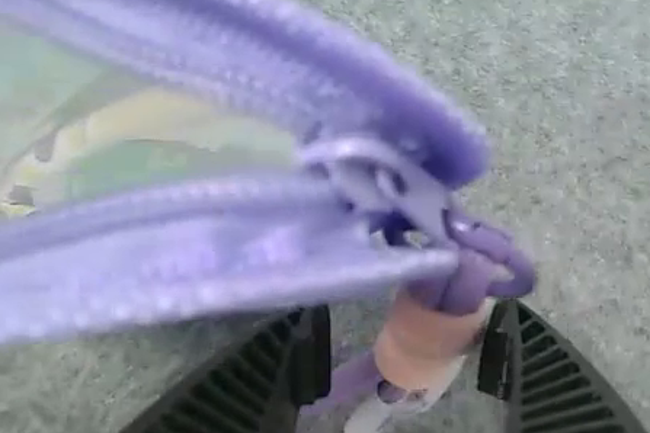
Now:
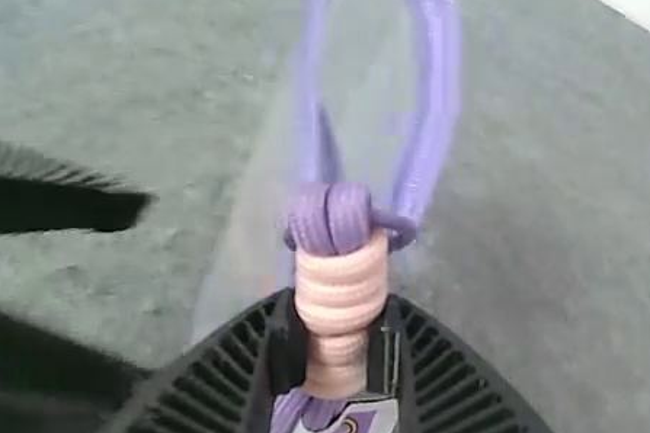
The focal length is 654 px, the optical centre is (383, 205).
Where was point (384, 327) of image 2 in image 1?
on the gripper
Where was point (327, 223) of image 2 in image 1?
moved
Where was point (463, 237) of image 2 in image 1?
out of view
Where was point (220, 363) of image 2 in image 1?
on the gripper
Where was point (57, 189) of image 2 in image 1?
moved
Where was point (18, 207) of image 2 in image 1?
moved
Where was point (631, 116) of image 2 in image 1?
out of view
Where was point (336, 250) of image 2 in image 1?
moved
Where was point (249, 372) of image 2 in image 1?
on the gripper
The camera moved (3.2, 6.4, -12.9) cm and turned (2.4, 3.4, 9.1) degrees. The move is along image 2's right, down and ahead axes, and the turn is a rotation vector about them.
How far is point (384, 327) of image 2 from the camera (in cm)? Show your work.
Match in image 1: it moves with the camera, so can't triangulate
Depth ≈ 11.9 cm
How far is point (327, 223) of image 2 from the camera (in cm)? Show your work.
Match in image 1: it moved, so can't triangulate
Depth ≈ 11.7 cm
